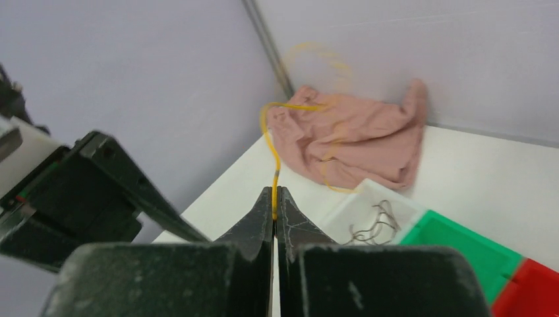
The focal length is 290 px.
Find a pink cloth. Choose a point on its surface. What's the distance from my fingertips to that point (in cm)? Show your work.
Where the fingertips would meet: pixel (275, 191), depth ≈ 15.0 cm
Pink cloth: pixel (356, 141), depth ≈ 68.5 cm
Ahead = object depth - fingertip depth = 68.5 - 15.0 = 53.5 cm
Right of the fingertips ≈ 19.1 cm
Down from the fingertips ≈ -5.9 cm
Total distance = √(ahead² + right² + down²) = √(53.5² + 19.1² + (-5.9)²) = 57.1 cm
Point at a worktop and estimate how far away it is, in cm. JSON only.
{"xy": [474, 179], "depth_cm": 51.7}
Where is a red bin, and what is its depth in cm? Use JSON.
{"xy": [528, 293], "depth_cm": 35.2}
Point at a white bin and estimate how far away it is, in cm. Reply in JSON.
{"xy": [345, 210], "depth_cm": 50.0}
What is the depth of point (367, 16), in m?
0.599
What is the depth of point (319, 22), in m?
0.698
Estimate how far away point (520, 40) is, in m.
0.451
